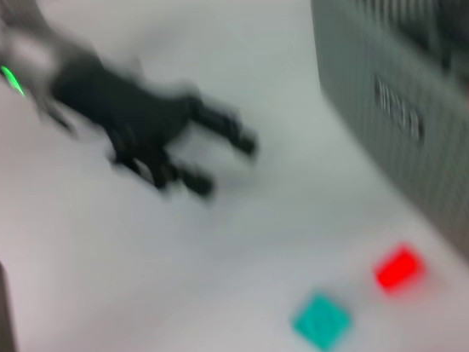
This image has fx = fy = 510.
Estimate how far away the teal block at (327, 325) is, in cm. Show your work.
Physical size ≈ 3.1 cm
Endpoints: (303, 306), (341, 336)
Size in the image = √((341 − 303)² + (336 − 306)²) = 48 px
Distance = focal length × physical size / size in the image = 510 × 3.1 / 48 = 32.9 cm
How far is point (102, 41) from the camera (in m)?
0.580
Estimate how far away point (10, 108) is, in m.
0.531
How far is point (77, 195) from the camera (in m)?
0.448
